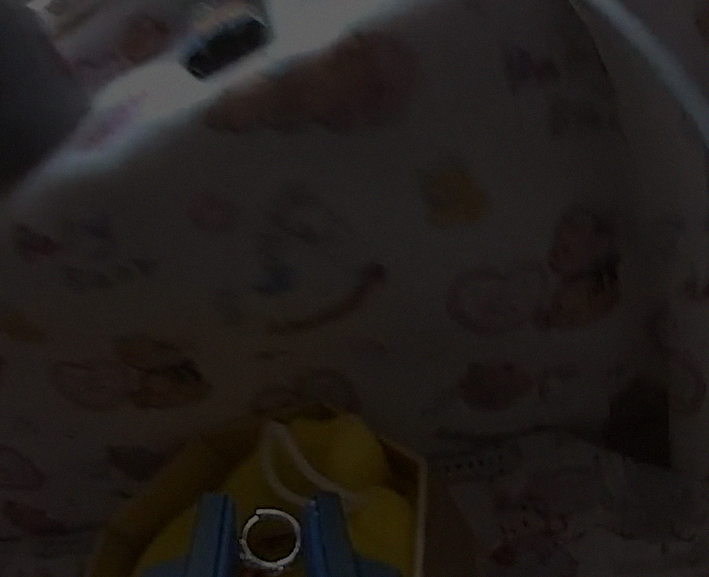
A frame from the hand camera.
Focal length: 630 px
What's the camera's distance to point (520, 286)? Roughly 16.8 cm.
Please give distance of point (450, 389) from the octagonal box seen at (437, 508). My estimate is 5.3 cm.
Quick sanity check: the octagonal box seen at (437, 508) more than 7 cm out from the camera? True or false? True
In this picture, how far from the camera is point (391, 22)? It's 12.9 cm away.
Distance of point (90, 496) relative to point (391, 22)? Close to 21.7 cm.
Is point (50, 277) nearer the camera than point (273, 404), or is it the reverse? It's point (50, 277).
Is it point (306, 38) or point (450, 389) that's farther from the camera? Farther: point (450, 389)
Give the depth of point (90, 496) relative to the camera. Around 23.8 cm.
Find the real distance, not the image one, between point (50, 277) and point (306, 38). Looks like 9.4 cm.
